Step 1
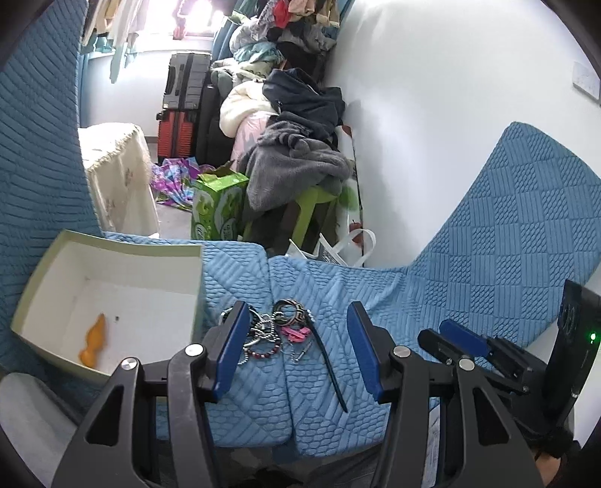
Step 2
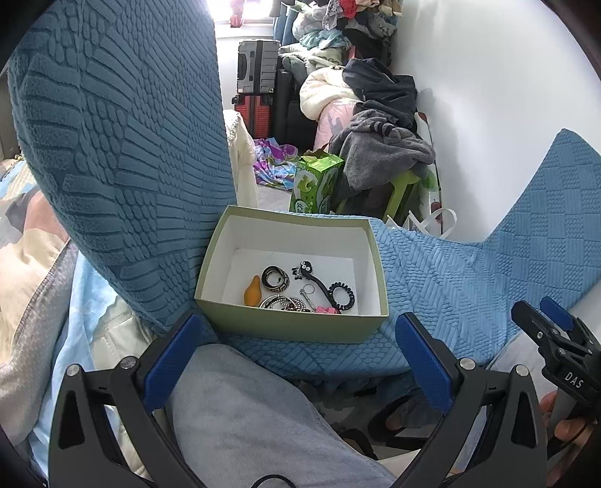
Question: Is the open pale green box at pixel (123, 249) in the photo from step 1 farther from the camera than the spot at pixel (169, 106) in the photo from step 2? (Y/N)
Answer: Y

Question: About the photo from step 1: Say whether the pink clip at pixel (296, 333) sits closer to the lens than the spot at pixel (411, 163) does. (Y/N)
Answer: Y

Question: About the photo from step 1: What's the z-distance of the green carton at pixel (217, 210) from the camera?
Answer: 29.8 in

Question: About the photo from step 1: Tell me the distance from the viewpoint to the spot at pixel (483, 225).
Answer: 14.4 in

